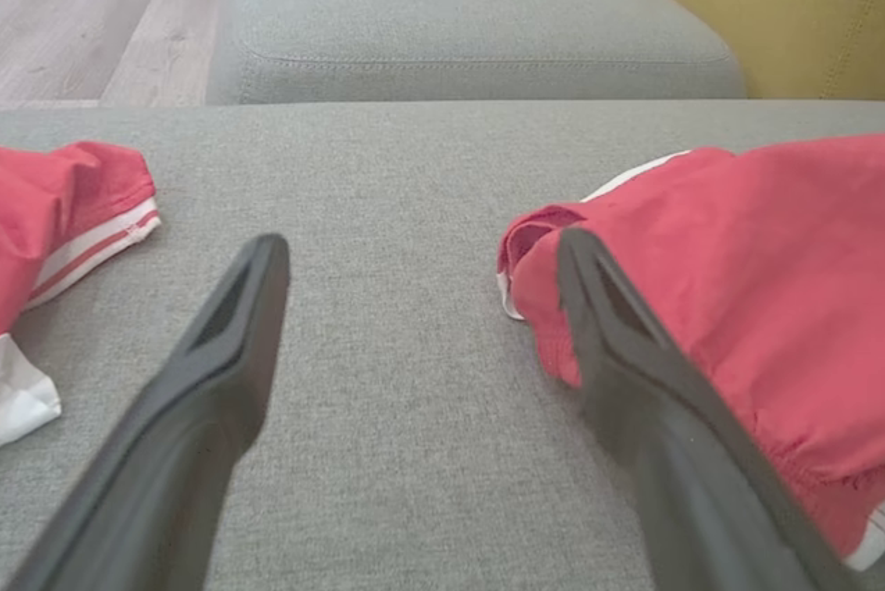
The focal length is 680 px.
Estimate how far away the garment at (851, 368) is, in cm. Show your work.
True size: about 13.0 cm
Edges: (831, 137), (869, 567)
Size in pixels = sqrt((869 - 831)^2 + (567 - 137)^2) = 432 px
Distance from the camera = focal length * true size / size in pixels = 680 * 13.0 / 432 = 20.5 cm
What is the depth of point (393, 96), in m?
0.638
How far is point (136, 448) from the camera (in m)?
0.068
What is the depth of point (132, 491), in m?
0.064
